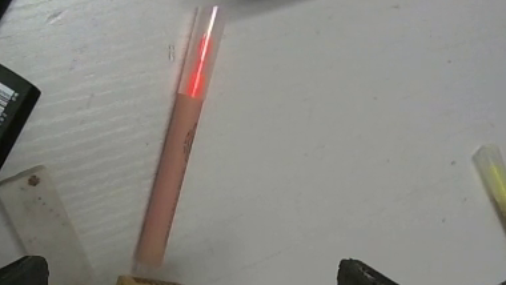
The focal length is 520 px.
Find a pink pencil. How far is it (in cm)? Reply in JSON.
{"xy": [208, 28], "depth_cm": 21.8}
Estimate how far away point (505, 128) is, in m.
0.321
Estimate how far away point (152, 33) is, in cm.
21.5
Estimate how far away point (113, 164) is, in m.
0.222
